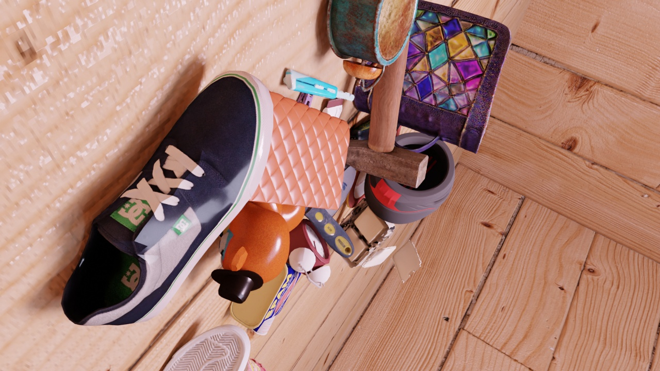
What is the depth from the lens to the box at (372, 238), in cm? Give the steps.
Edges: (343, 219), (408, 278)
Physical size across the line of sight: about 19.5 cm
Size in the image = sqrt((408 - 343)^2 + (278 - 219)^2) = 88 px
Focal length: about 470 px
Distance = focal length * physical size / size in the image = 470 * 19.5 / 88 = 104.1 cm
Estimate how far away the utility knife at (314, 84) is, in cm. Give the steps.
Edges: (284, 74), (353, 100)
Physical size across the line of sight: about 9.0 cm
Size in the image = sqrt((353 - 284)^2 + (100 - 74)^2) = 74 px
Distance = focal length * physical size / size in the image = 470 * 9.0 / 74 = 57.2 cm
